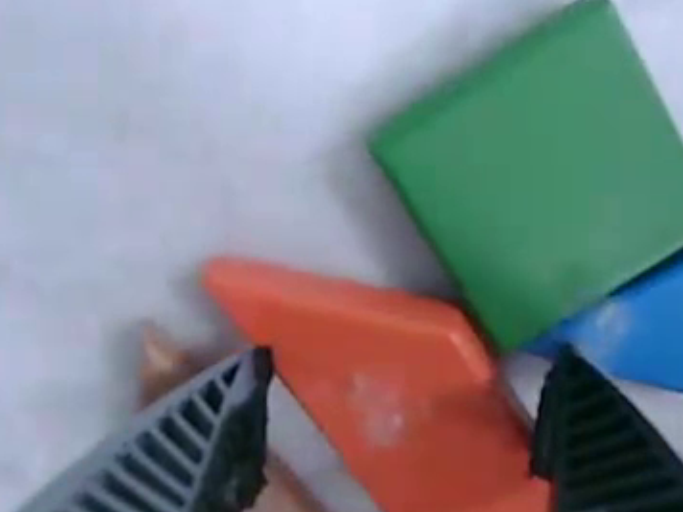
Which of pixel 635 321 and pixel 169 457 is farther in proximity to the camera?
pixel 635 321

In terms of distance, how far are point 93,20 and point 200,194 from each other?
2.6 centimetres

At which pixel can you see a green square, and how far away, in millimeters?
(543,169), 112 millimeters

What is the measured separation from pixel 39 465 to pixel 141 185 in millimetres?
44

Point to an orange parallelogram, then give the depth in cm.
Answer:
(373, 380), 11.8 cm

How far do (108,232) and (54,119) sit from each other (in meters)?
0.017

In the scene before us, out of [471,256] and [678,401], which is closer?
[471,256]

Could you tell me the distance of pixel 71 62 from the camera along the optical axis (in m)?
0.110

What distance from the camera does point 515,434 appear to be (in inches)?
4.75

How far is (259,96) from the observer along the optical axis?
0.114 metres

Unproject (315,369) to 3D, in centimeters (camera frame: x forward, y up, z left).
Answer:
(11.8, -1.5, 0.4)

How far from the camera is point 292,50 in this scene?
11.3 centimetres

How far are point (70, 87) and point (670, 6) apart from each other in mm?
80

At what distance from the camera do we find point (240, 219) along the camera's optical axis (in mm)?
118

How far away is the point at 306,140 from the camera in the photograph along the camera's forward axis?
11.6 cm

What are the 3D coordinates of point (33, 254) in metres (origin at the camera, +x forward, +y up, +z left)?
(0.116, 0.000, 0.042)

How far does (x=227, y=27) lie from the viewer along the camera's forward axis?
4.37 inches

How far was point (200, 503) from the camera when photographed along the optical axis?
0.318 ft
